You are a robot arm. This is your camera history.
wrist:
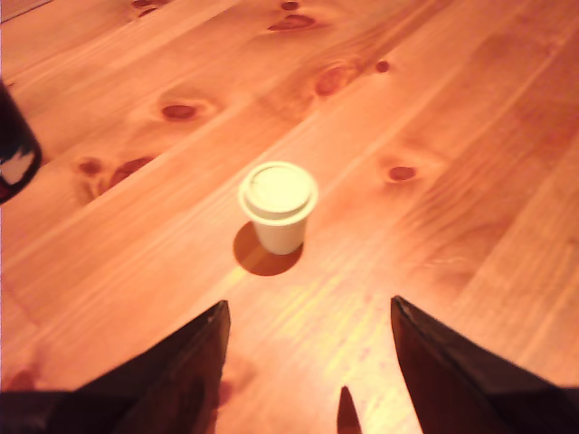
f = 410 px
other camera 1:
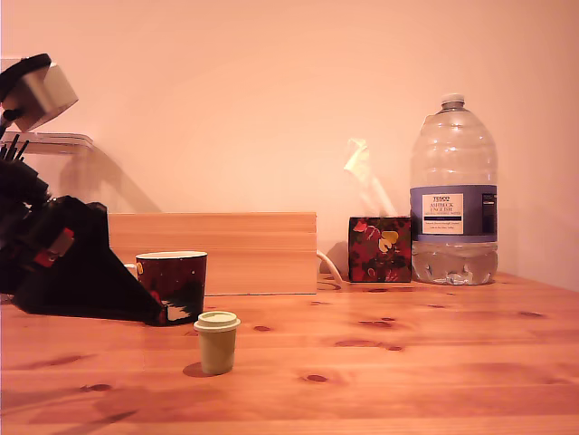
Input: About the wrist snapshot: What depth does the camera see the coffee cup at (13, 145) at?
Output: 229 millimeters
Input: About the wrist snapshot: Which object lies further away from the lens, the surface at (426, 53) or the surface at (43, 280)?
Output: the surface at (426, 53)
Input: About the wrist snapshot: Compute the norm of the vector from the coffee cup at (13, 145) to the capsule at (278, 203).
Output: 161 millimeters
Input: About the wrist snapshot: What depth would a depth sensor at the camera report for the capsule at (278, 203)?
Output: 181 millimeters
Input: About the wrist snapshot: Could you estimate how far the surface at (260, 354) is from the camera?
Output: 185 millimeters
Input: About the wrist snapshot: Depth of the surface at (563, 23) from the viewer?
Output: 331 millimeters
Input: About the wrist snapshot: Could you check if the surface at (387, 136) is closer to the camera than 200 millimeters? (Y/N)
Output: N
